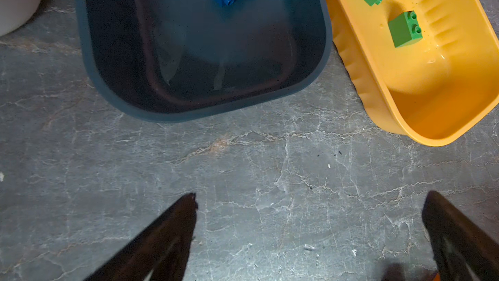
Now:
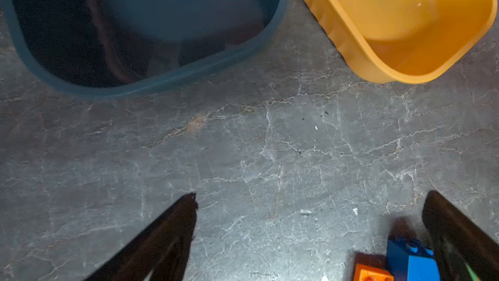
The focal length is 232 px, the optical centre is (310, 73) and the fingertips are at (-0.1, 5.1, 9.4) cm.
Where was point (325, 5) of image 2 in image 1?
[357, 54]
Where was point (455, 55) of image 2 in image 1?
[466, 124]
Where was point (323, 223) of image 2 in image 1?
[323, 261]
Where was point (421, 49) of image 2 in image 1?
[432, 106]
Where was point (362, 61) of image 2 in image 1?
[383, 113]
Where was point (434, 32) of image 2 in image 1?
[444, 91]
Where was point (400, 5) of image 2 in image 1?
[417, 61]
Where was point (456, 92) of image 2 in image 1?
[456, 150]
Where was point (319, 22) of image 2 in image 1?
[346, 66]
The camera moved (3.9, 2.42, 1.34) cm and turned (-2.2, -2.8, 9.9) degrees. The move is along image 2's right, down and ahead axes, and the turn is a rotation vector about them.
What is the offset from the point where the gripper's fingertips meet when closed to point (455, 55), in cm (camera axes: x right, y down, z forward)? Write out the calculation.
Match in image 1: (466, 124)
Lens distortion: small
With the camera's turn undone = (466, 124) rotated by (2.2, 2.8, -9.9) degrees = (488, 87)
Shift in x = 488 - 455 = 33 px
Pixels from centre = 488 - 310 = 178 px
Depth = (focal length * move right - pixels from centre * move ahead) / shift = (232 * 3.9 - 178 * 1.34) / 33 = (904.8 - 238.52) / 33 = 666.28 / 33 = 20.2 cm
Right of the camera = (x - centre x) * depth / focal length = (455 - 310) * 20.2 / 232 = 12.6 cm
Down from the camera = (y - centre y) * depth / focal length = (55 - 73) * 20.2 / 232 = -1.6 cm
From the fingertips = (right, down, depth) - fingertips = (12.6, -1.6, 20.2) - (-0.1, 5.1, 9.4) = (12.7, -6.7, 10.8) cm
Between the fingers? no
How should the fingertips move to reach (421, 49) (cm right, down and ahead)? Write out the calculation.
Match in image 1: (432, 106)
Lens distortion: small
With the camera's turn undone = (432, 106) rotated by (2.2, 2.8, -9.9) degrees = (450, 75)
Shift in x = 450 - 421 = 29 px
Pixels from centre = 450 - 310 = 140 px
Depth = (focal length * move right - pixels from centre * move ahead) / shift = (232 * 3.9 - 140 * 1.34) / 29 = (904.8 - 187.6) / 29 = 717.2 / 29 = 24.7 cm
Right of the camera: about 11.9 cm
Down from the camera: about -2.4 cm
From the fingertips = (right, down, depth) - fingertips = (11.9, -2.4, 24.7) - (-0.1, 5.1, 9.4) = (12.0, -7.5, 15.3) cm
Between the fingers? no
